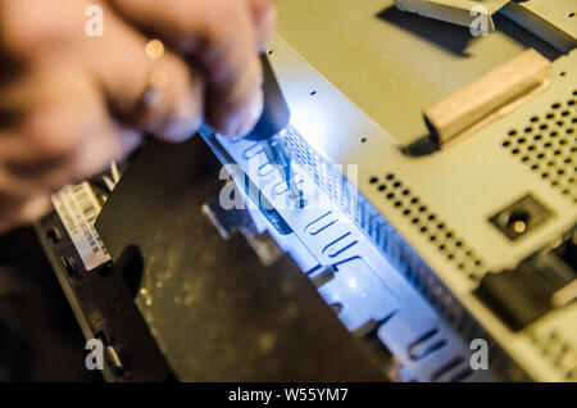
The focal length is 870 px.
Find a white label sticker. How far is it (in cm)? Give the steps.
Location: (82, 222)
Opposite edges: (69, 186), (96, 267)
Apparent span = √((96 - 69)² + (267 - 186)²) = 85 px
Actual span ≈ 4.3 cm
Distance = focal length × actual span / apparent span = 870 × 4.3 / 85 = 44.0 cm
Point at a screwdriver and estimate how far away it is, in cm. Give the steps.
Location: (275, 130)
Opposite edges: (262, 55), (298, 207)
Apparent span = √((298 - 262)² + (207 - 55)²) = 156 px
Actual span ≈ 6.5 cm
Distance = focal length × actual span / apparent span = 870 × 6.5 / 156 = 36.2 cm
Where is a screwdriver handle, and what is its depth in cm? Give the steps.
Location: (271, 107)
Opposite edges: (266, 55), (268, 137)
Apparent span = √((268 - 266)² + (137 - 55)²) = 82 px
Actual span ≈ 3.4 cm
Distance = focal length × actual span / apparent span = 870 × 3.4 / 82 = 36.1 cm
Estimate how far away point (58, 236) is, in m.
0.439
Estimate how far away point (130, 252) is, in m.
0.407
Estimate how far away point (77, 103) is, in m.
0.280
